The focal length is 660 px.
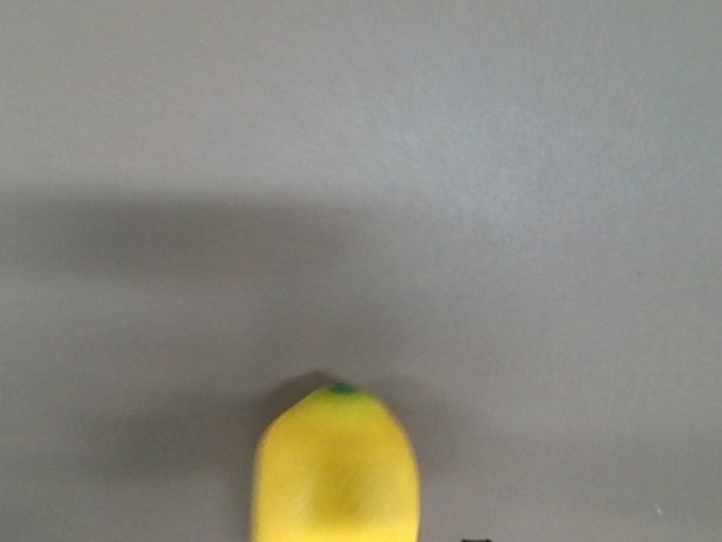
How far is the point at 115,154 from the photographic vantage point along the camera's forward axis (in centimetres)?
23.4

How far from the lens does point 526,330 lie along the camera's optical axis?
25.2 cm

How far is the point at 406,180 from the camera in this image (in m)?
0.242

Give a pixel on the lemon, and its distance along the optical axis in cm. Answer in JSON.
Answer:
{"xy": [337, 503], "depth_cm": 20.0}

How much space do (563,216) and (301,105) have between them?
0.102 m

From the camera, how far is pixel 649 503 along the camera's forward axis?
0.264m

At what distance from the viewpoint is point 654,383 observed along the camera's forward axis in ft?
0.846

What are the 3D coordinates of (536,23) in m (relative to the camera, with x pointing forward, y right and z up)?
(0.238, 0.060, 0.085)

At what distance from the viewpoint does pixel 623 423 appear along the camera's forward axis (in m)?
0.259

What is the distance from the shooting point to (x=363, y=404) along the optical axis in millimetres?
229

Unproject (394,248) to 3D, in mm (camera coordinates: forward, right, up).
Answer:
(245, 12, 8)

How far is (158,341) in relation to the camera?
244mm

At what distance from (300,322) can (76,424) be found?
9.7 cm

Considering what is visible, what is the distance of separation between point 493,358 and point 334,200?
0.276ft

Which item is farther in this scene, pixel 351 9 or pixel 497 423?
pixel 497 423

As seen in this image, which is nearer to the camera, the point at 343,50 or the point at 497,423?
the point at 343,50

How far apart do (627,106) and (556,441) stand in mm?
126
